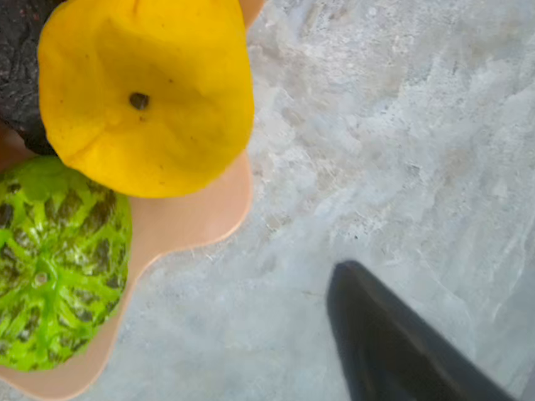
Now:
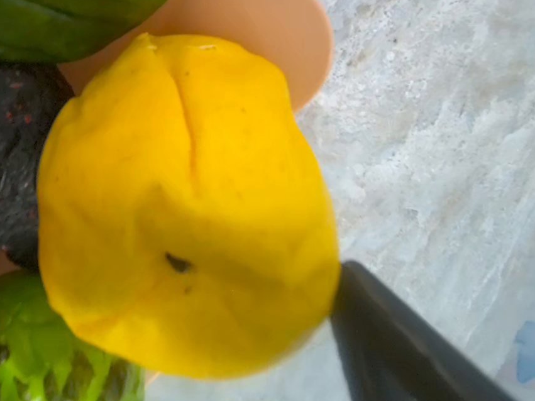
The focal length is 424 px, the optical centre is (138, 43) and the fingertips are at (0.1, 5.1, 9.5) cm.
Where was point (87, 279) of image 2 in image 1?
[69, 104]
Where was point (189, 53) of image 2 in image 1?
out of view
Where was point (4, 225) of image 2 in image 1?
[21, 106]
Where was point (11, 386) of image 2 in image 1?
[21, 208]
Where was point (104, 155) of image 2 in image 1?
[76, 9]
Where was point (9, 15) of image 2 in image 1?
out of view
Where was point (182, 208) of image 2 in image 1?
[123, 31]
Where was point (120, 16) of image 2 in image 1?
out of view
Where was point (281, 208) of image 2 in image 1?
[192, 35]
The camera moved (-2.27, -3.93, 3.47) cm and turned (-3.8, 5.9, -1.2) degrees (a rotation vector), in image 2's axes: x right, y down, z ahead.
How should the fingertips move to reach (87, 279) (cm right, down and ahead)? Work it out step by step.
In image 1: (69, 104)
Lens distortion: small
With the camera's turn undone = (69, 104) rotated by (3.8, -5.9, 1.2) degrees = (23, 75)
Parallax in y = 75 − 279 = -204 px
Pixels from centre = 75 − 43 = 32 px
Depth = (focal length × move down − pixels from centre × move ahead) ÷ parallax = (424 × (-3.93) − 32 × 3.47) ÷ (-204) = (-1666.32 − 111.04) ÷ (-204) = -1777.36 ÷ (-204) = 8.7 cm
Right of the camera ≈ -1.1 cm
Down from the camera ≈ 4.5 cm
From the fingertips = (right, down, depth) − fingertips = (-1.1, 4.5, 8.7) − (0.1, 5.1, 9.5) = (-1.2, -0.6, -0.8) cm
Between the fingers? yes
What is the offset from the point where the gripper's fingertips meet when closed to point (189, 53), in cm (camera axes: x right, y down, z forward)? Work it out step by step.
In image 1: out of view, so can't triangulate
Depth ≈ 10.3 cm
Right of the camera = (x − centre x) × depth ÷ focal length = (189 − 138) × 10.3 ÷ 424 = 1.2 cm
Down from the camera = (y − centre y) × depth ÷ focal length = (53 − 43) × 10.3 ÷ 424 = 0.2 cm
From the fingertips = (right, down, depth) − fingertips = (1.2, 0.2, 10.3) − (0.1, 5.1, 9.5) = (1.1, -4.9, 0.8) cm
Between the fingers? no
